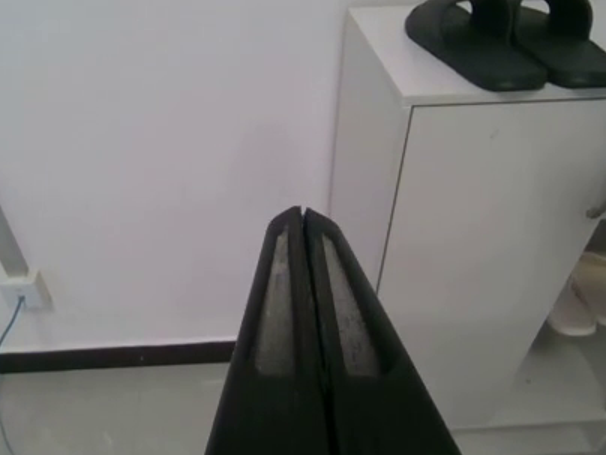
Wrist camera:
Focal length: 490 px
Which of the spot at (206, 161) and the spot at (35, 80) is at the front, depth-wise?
the spot at (35, 80)
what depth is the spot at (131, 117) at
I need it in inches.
29.8 inches
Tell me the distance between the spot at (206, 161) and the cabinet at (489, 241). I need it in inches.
18.2 inches
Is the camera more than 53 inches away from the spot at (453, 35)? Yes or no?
no
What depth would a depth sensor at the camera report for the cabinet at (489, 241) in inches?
24.4 inches
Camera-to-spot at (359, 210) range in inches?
26.8 inches
